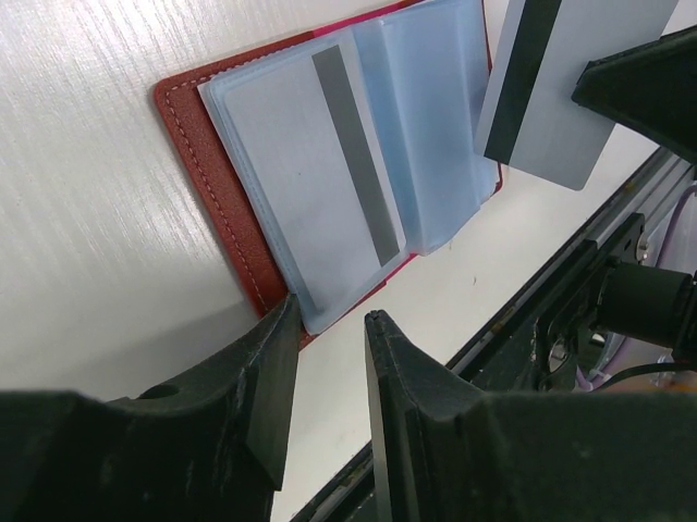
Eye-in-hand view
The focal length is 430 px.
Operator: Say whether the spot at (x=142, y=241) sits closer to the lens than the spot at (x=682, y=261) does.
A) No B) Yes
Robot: B
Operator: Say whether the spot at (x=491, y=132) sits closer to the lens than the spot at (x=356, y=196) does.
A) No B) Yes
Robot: A
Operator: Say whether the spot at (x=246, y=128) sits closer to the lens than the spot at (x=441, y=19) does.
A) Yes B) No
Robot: A
